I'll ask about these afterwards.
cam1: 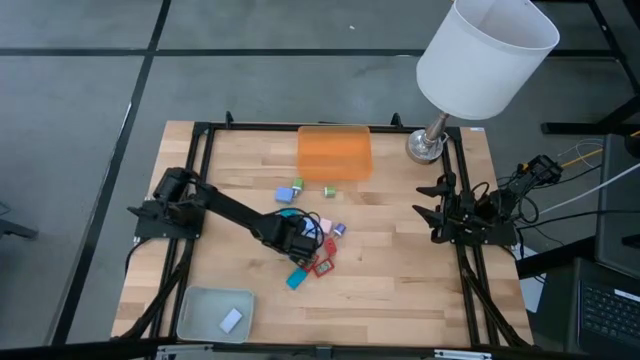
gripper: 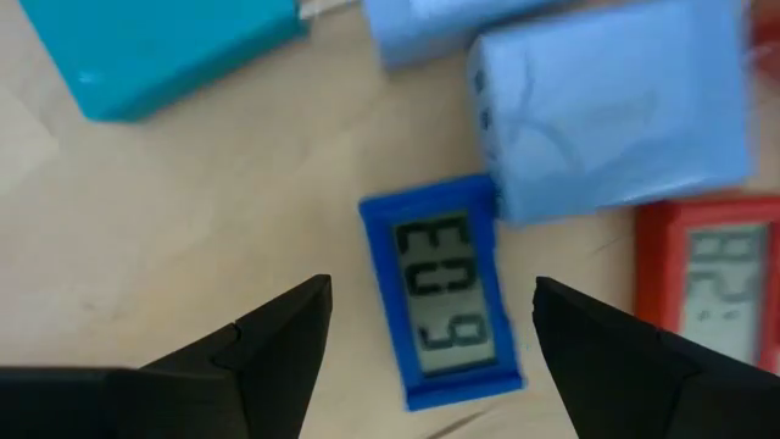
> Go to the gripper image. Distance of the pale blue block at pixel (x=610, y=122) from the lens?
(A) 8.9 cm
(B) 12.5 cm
(A)
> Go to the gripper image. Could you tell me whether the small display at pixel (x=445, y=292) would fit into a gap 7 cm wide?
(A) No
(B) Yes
(B)
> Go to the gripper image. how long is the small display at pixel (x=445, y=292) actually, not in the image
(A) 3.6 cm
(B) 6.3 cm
(B)
